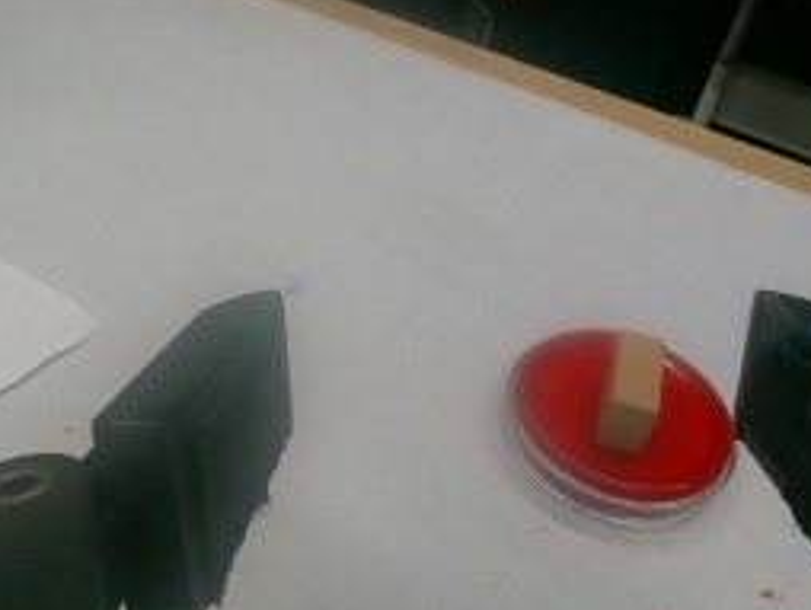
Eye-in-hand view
1. How long would the small tan wooden block be if I held it up to a ruler? Give it in millimeters. Just the number.
37
2. How wide is the small tan wooden block from the gripper's point of view? Give it in millimeters. Just the number.
16
3. How far is the small tan wooden block from where the picture was taken? Give it in millimeters. Just the number.
211
